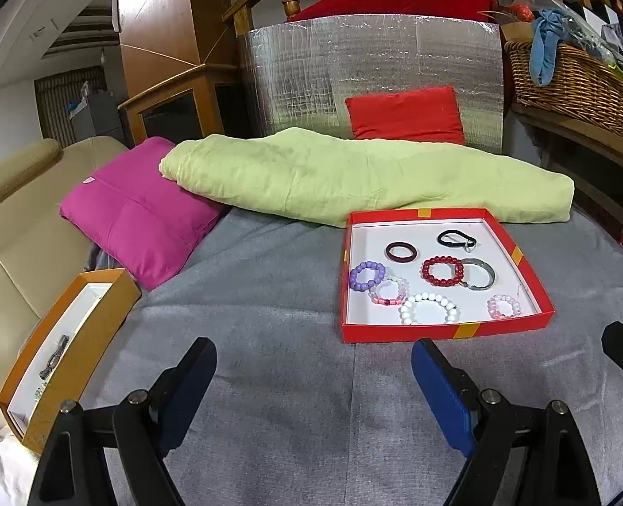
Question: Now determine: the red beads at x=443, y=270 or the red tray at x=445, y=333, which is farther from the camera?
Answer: The red beads

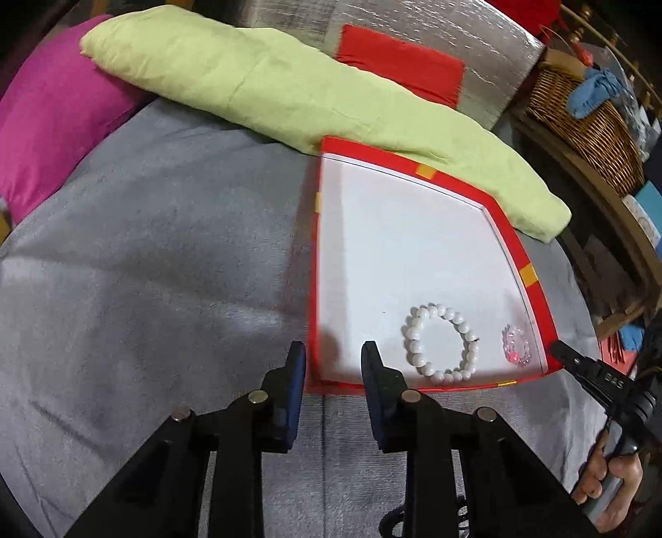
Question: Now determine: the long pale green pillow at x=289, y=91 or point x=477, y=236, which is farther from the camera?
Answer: Point x=477, y=236

